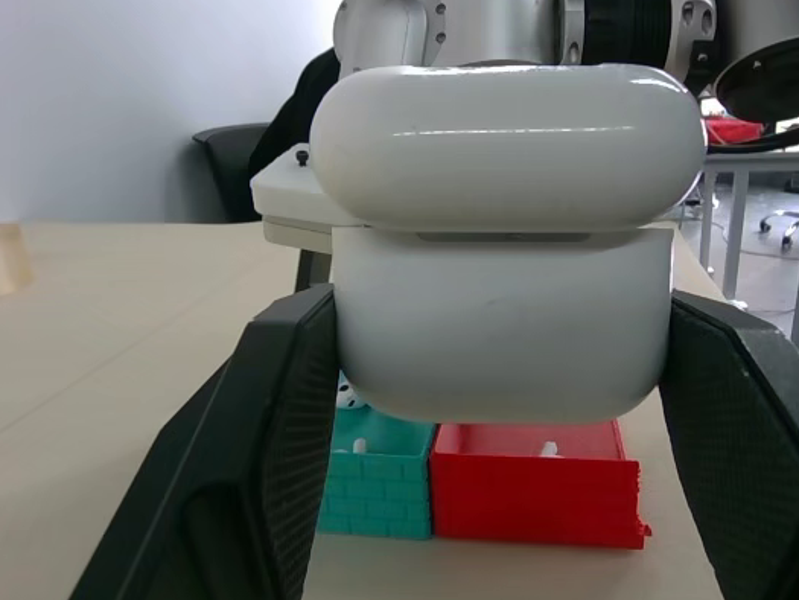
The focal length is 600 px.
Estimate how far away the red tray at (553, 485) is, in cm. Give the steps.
Real span ≈ 7.3 cm
Endpoints: (431, 485), (638, 485)
Span in pixels = 638 − 431 = 207 px
Depth = focal length × real span ÷ span in pixels = 600 × 7.3 ÷ 207 = 21.2 cm
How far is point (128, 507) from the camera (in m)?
0.060
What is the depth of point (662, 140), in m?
0.078
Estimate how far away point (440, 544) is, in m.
0.227
